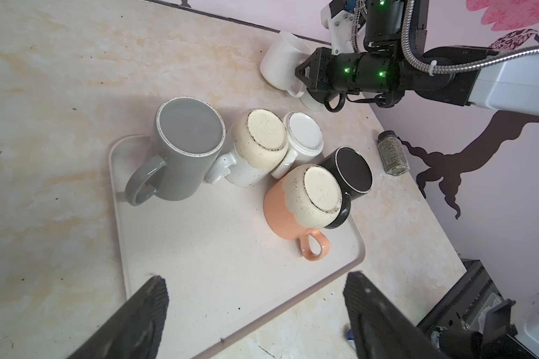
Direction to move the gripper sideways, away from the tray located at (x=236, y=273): right.
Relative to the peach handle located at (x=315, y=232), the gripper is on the left.
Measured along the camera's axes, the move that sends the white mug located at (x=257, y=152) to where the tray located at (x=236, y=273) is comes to 1 inch to the left, 6 inches down and 0 inches forward.
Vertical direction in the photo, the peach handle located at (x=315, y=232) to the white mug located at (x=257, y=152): up.
